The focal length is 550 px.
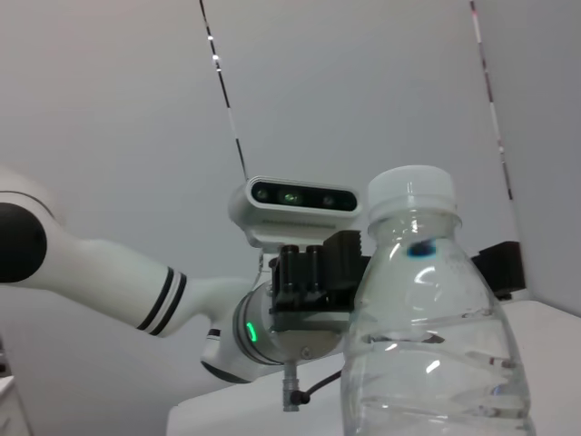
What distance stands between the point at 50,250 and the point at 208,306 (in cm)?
13.4

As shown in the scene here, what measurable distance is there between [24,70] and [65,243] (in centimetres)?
43.9

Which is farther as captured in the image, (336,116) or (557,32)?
(336,116)

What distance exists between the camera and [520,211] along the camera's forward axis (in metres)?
0.869

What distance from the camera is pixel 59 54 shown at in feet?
2.532

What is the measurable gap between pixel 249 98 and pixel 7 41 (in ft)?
1.105

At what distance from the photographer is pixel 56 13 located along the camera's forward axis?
2.513 ft

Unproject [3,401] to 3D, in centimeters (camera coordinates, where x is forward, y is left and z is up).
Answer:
(79.0, 41.8, -26.1)

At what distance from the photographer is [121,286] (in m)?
0.463

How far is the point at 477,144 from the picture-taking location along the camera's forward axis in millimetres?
881

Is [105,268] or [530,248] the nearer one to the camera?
[105,268]

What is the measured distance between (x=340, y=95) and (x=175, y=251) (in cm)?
34.5

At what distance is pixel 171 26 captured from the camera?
79.4 centimetres

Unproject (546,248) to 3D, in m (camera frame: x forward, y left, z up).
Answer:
(0.827, -0.373, -0.044)

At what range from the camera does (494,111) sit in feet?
2.849

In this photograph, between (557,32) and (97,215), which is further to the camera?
(97,215)

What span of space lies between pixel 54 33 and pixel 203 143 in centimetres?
25.0

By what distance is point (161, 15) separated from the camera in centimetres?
79.0

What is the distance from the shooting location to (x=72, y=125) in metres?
0.784

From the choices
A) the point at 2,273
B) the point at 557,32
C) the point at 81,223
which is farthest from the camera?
the point at 81,223

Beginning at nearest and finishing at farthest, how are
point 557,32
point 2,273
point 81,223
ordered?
1. point 2,273
2. point 557,32
3. point 81,223

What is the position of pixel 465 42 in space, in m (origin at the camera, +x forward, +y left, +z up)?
(0.859, -0.261, 0.274)

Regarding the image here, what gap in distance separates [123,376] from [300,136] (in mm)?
446
